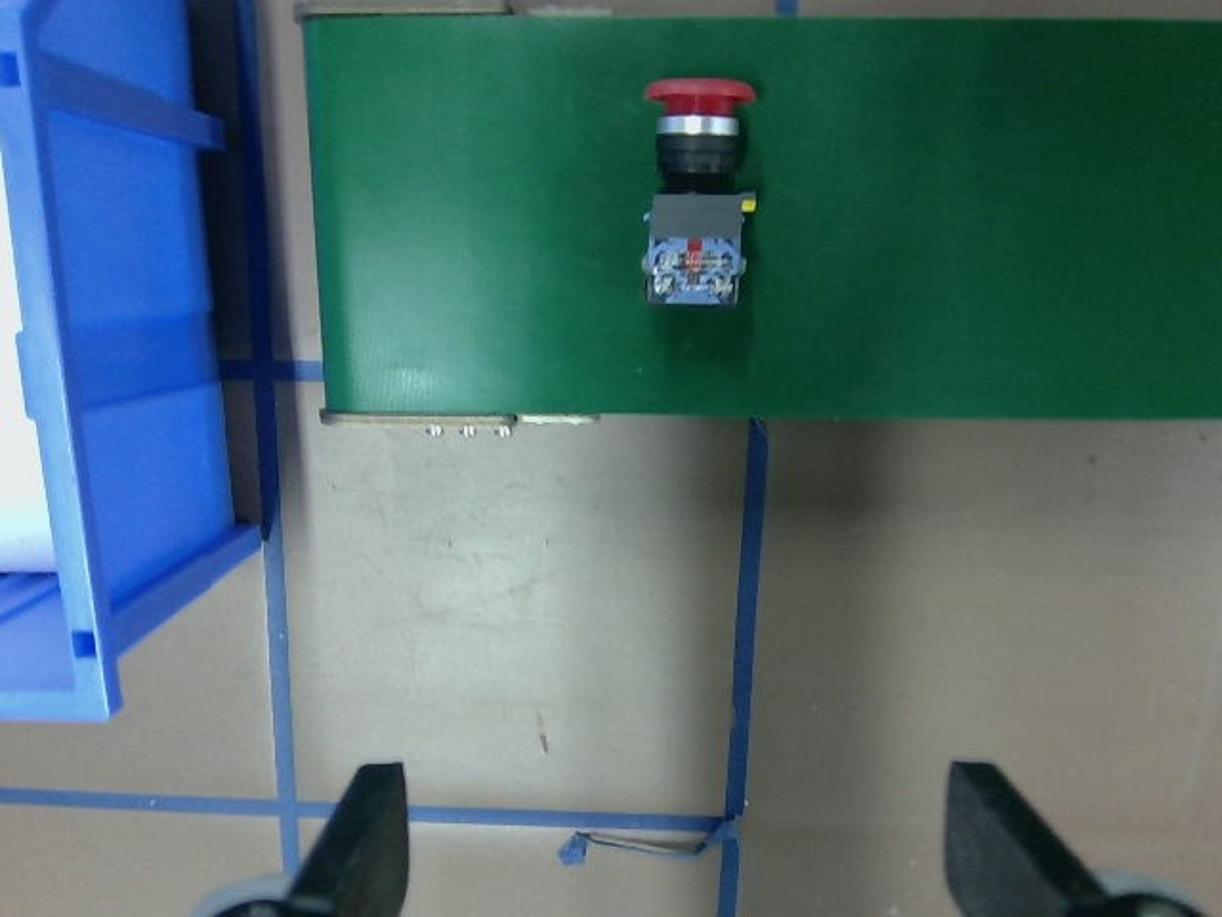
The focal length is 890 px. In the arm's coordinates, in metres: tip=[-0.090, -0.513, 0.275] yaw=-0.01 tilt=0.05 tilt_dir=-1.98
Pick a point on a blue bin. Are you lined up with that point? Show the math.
Blue bin: pixel (104, 134)
Spot straight below the gripper: (656, 487)
Offset right in the picture: about -0.202 m
Offset up in the picture: about 0.153 m
Picture right, in the arm's axes = (cos(yaw), sin(yaw)) = (cos(-0.01), sin(-0.01)) = (1.000, -0.010)
Picture up, in the arm's axes = (-sin(yaw), cos(yaw)) = (0.010, 1.000)
Move = offset right * picture right + offset up * picture up = -0.202 * (1.000, -0.010) + 0.153 * (0.010, 1.000) = (-0.200, 0.155) m
Target = tip + move = (-0.090, -0.513) + (-0.200, 0.155) = (-0.290, -0.358) m
Length of the move = sqrt((-0.200)^2 + 0.155^2) = 0.253 m
Lined up (within 0.02 m)? 0.253 >= 0.02, so no
